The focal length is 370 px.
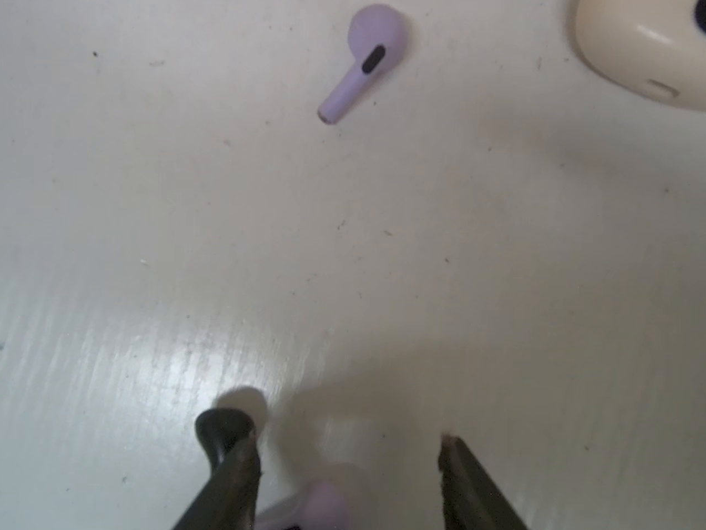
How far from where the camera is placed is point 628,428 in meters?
0.108

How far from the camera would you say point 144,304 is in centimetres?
10.6

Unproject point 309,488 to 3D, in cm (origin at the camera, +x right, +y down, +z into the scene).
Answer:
(-1.3, 5.9, 10.9)

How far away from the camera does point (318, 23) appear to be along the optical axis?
106 millimetres

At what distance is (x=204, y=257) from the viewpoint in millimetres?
107

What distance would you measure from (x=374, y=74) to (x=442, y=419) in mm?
94

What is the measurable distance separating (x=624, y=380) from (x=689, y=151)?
0.209 feet

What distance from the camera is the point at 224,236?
107 mm

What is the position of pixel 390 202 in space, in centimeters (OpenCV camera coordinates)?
(1.1, -1.7, 10.7)

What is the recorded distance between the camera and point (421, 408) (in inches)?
4.28

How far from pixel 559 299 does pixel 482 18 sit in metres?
0.079

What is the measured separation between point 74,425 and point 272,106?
10.3cm

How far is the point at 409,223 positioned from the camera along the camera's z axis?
0.107 m

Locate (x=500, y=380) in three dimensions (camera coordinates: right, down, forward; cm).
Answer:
(4.2, 3.0, 10.8)

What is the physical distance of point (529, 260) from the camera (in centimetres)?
10.8

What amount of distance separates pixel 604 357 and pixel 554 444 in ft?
0.088

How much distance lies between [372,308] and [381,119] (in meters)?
0.051

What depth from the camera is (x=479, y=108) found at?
0.107 metres
